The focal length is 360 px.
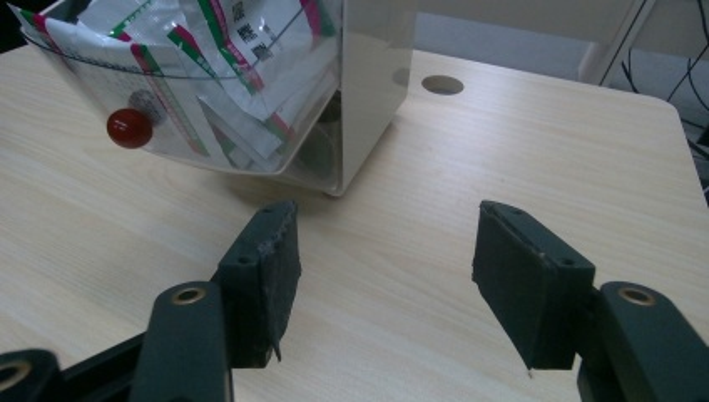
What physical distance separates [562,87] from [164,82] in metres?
0.44

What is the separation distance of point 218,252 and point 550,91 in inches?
15.70

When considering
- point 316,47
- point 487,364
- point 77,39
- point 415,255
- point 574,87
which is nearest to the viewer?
point 77,39

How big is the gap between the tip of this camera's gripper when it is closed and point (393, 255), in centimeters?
14.7

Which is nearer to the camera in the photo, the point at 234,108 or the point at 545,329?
the point at 545,329

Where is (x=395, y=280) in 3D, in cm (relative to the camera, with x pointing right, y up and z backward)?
(2.7, -5.3, -24.0)

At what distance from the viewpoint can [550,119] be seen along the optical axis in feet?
1.24

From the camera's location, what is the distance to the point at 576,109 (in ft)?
1.28

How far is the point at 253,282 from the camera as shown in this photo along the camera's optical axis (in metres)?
0.07

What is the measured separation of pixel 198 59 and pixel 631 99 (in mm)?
468

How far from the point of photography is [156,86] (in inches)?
5.43

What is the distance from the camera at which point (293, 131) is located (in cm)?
17.1

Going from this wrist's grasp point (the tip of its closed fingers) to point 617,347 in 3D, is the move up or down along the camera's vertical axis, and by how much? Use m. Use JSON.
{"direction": "down", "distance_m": 0.017}

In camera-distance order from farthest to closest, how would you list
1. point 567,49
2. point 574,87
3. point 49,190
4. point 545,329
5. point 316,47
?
point 567,49, point 574,87, point 49,190, point 316,47, point 545,329

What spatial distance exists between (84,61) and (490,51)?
2.08 m

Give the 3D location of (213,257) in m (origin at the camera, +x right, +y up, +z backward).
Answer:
(-0.097, -0.039, -0.252)

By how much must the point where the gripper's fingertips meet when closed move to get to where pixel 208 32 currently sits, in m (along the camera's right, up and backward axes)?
(-0.065, 0.072, -0.028)

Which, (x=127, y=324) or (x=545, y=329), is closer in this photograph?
(x=545, y=329)

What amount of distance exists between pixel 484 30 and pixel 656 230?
6.929 feet

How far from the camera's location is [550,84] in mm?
431

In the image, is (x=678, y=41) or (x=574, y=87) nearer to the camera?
(x=574, y=87)

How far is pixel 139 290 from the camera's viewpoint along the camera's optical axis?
0.23m

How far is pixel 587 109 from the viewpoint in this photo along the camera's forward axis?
1.285 feet

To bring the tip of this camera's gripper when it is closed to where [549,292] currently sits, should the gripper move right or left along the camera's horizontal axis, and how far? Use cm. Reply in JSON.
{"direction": "right", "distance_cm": 2.9}

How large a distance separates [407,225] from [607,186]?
0.18m

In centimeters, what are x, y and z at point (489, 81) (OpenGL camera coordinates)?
(16.2, 14.3, -43.5)

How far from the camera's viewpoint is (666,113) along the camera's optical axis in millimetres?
391
